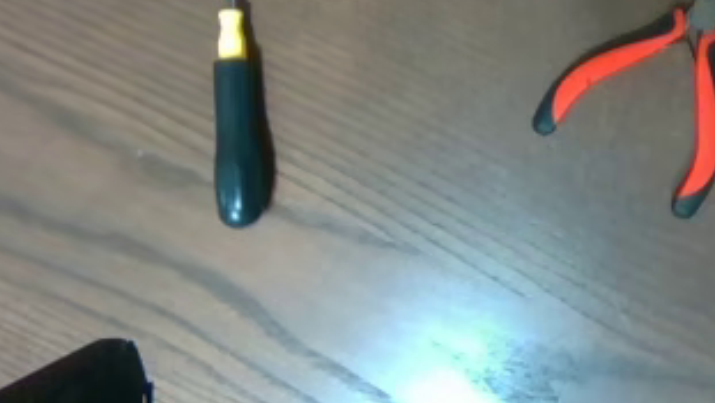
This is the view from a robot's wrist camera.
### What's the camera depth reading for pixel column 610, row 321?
32.5 cm

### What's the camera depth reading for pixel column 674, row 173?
31.1 cm

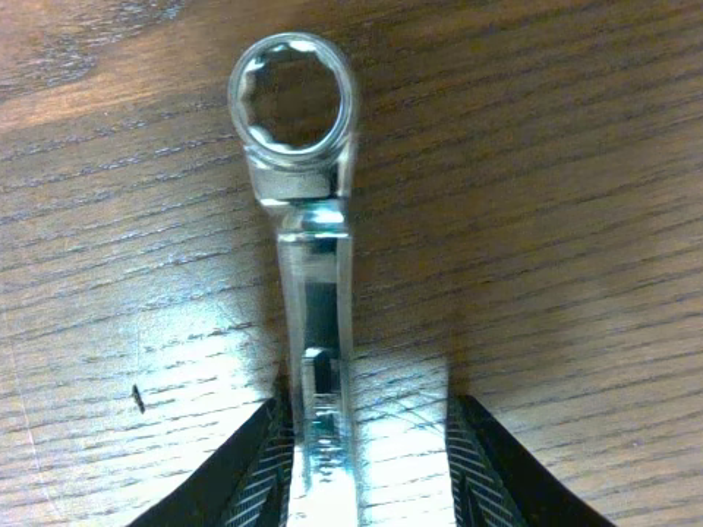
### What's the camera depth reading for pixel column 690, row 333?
8.9 cm

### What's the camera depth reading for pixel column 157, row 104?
8.2 cm

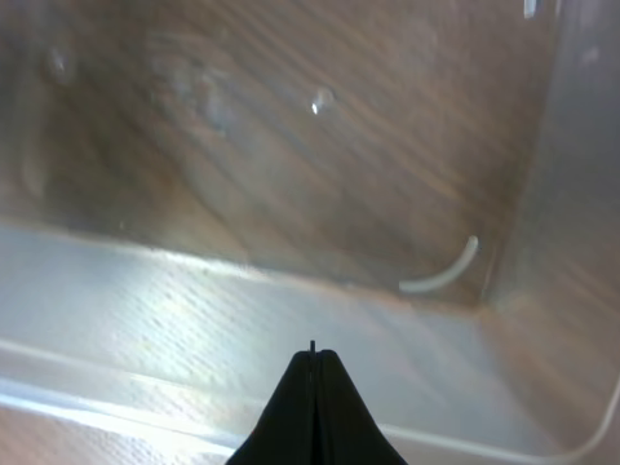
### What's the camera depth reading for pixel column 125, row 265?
20.5 cm

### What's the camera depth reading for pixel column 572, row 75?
16.6 cm

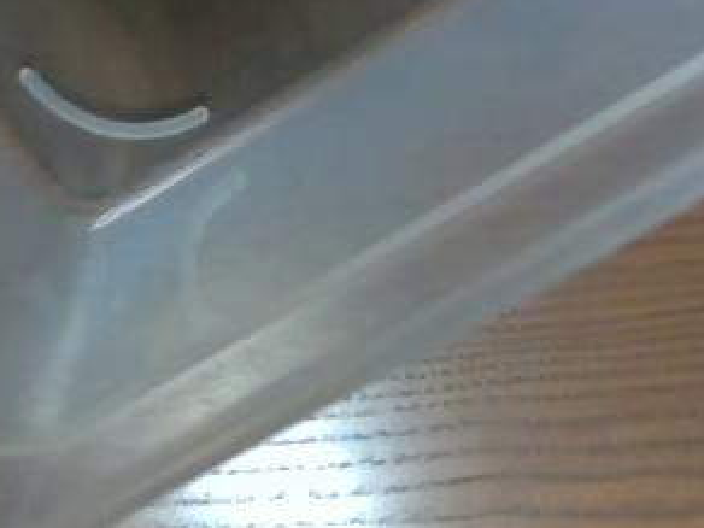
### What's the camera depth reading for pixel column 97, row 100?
15.8 cm

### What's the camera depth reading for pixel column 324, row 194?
17.1 cm

